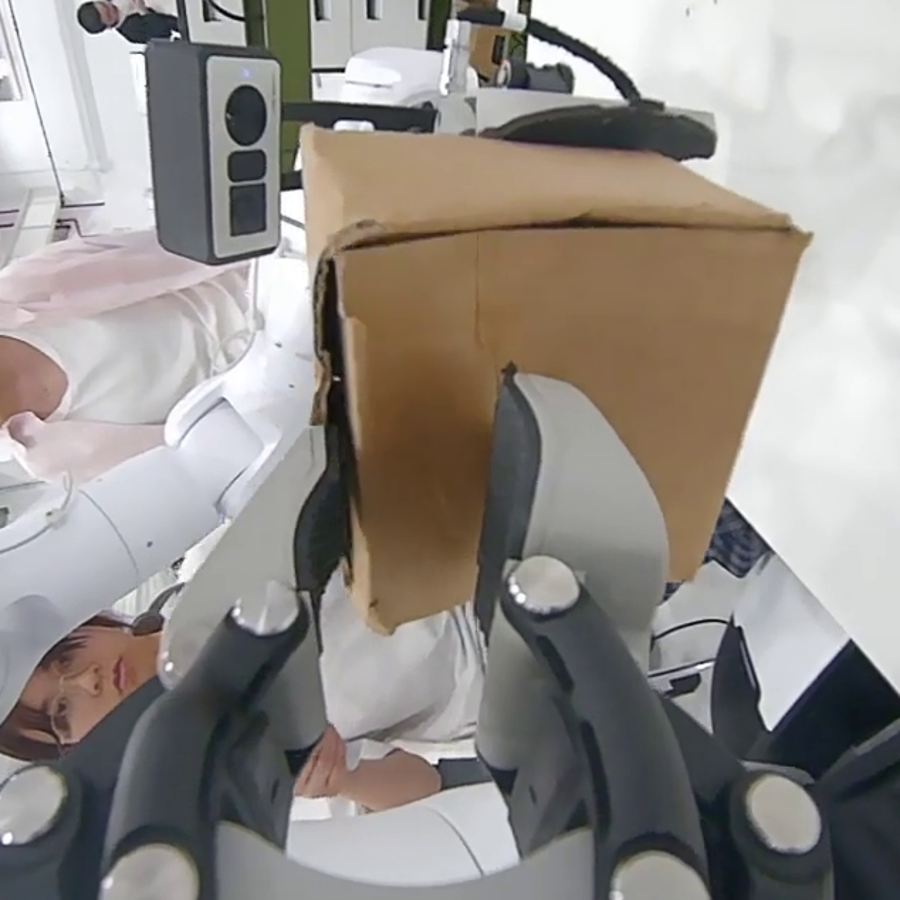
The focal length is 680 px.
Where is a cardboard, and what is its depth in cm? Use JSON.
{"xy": [463, 259], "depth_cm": 11.5}
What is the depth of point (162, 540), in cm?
49.5
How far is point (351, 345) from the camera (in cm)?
11.6
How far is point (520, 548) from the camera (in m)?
0.099
